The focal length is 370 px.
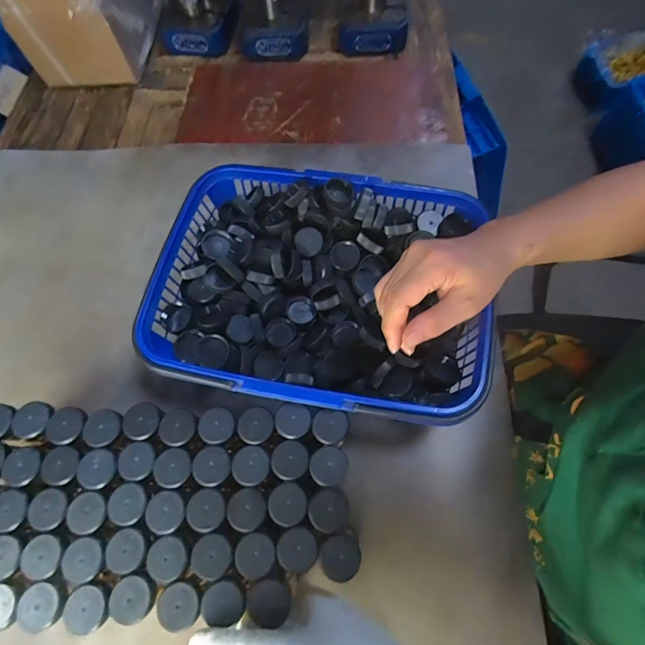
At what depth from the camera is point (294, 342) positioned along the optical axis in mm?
427

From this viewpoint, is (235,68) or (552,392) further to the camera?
(235,68)

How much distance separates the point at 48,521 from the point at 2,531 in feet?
0.125

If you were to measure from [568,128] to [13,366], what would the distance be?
1585mm

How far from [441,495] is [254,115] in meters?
0.610

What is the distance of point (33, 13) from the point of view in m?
0.573

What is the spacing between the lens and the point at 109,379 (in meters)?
0.438

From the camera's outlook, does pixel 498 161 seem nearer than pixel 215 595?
No

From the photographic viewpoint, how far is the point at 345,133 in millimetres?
588

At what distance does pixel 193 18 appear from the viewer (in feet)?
2.252

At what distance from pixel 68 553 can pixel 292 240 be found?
0.359 metres

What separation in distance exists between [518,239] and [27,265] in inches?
23.21

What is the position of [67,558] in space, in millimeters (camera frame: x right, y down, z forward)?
(-214, 198, 311)

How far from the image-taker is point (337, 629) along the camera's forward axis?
0.897ft

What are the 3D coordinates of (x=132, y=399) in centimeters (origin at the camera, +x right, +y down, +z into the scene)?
(-21.6, 8.8, 42.3)

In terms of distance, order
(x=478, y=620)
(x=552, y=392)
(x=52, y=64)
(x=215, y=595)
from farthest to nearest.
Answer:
(x=52, y=64) > (x=552, y=392) > (x=478, y=620) > (x=215, y=595)

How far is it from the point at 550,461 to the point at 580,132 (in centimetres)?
135.8

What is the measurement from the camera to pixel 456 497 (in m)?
0.380

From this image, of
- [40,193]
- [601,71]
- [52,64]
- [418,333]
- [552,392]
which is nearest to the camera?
[418,333]

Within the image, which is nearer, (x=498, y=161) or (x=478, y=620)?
(x=478, y=620)

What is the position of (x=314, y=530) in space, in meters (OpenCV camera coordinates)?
(-0.007, 0.176, 0.314)

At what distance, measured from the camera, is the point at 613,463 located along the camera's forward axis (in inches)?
9.96

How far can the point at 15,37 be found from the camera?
0.600m
